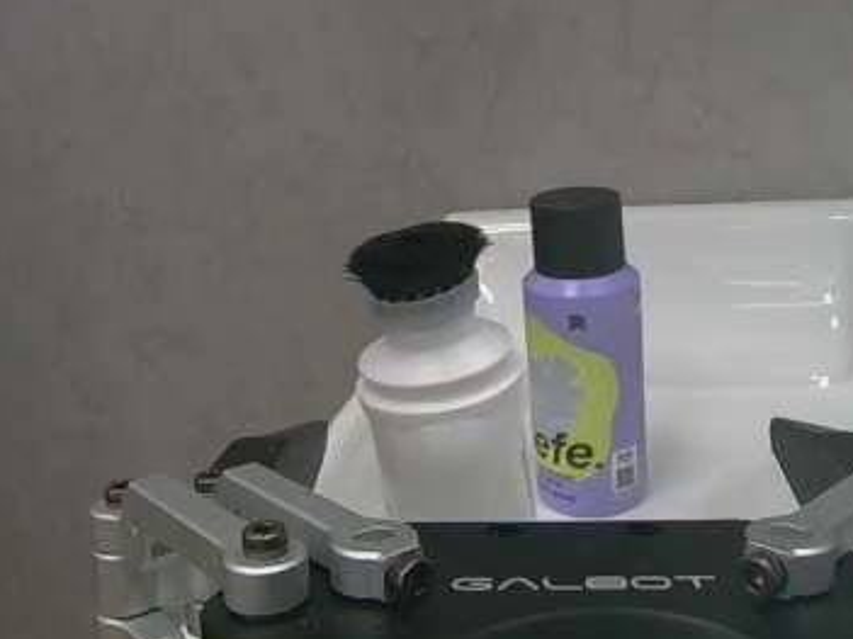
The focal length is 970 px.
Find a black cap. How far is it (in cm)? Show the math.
Location: (577, 219)
Edges: (574, 187), (581, 279)
Size in pixels = sqrt((581 - 574)^2 + (279 - 187)^2) = 92 px
True size ≈ 3.4 cm
Depth = focal length * true size / size in pixels = 970 * 3.4 / 92 = 35.8 cm
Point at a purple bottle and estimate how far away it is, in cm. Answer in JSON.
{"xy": [582, 290], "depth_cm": 34.2}
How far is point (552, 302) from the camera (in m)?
0.345
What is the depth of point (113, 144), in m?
0.580
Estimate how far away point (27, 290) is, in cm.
62.6
